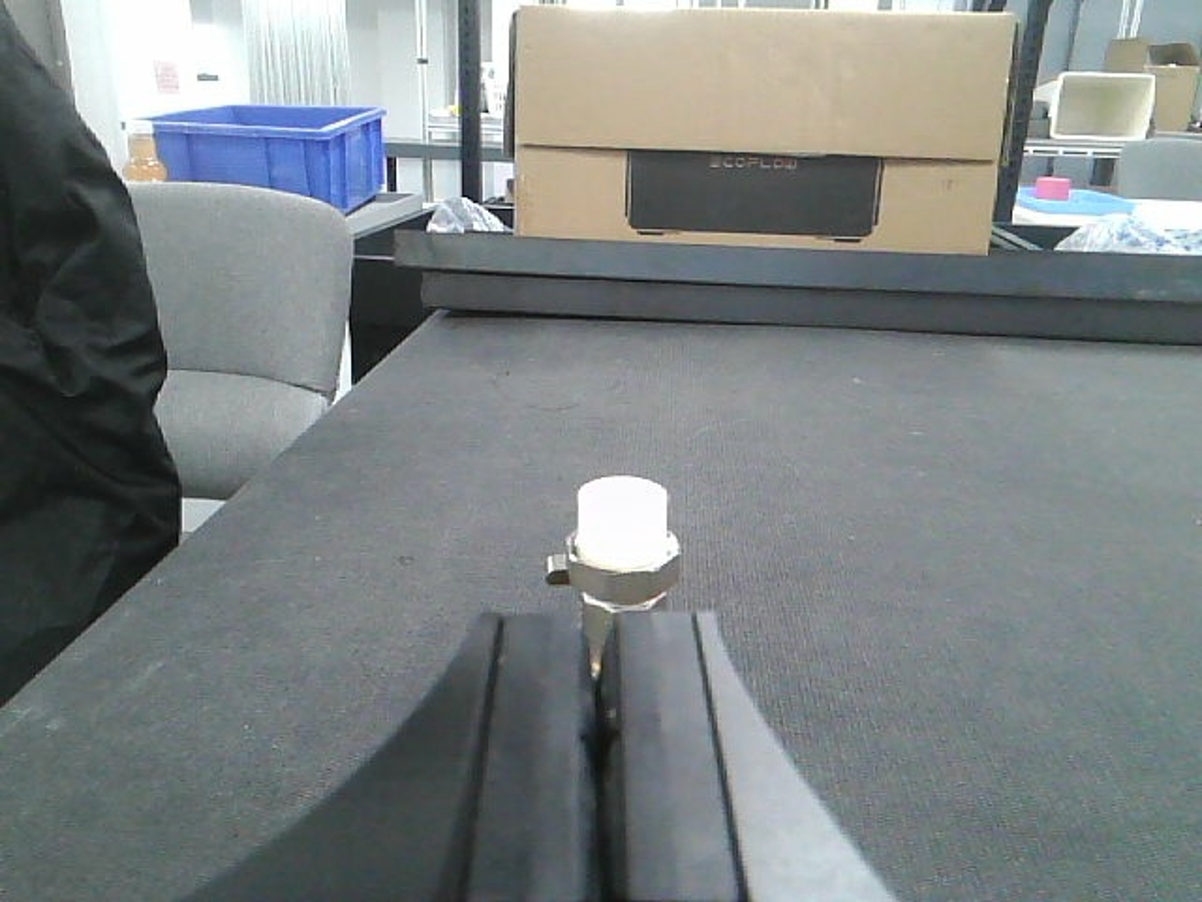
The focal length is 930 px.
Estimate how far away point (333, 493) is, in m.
0.533
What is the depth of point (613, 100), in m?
0.978
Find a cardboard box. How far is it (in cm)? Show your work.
Pixel: (761, 128)
Endpoints: (510, 119), (1003, 134)
Size in the image = √((1003 - 510)² + (134 - 119)²) = 493 px
Actual size ≈ 52.2 cm
Distance = focal length · actual size / size in the image = 930 · 52.2 / 493 = 98.5 cm
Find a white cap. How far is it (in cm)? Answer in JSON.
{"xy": [620, 545], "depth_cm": 35.0}
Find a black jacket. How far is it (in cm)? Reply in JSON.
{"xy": [66, 376], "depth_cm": 64.7}
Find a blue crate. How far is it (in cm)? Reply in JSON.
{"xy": [273, 147], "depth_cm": 180.4}
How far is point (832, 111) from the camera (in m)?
0.970
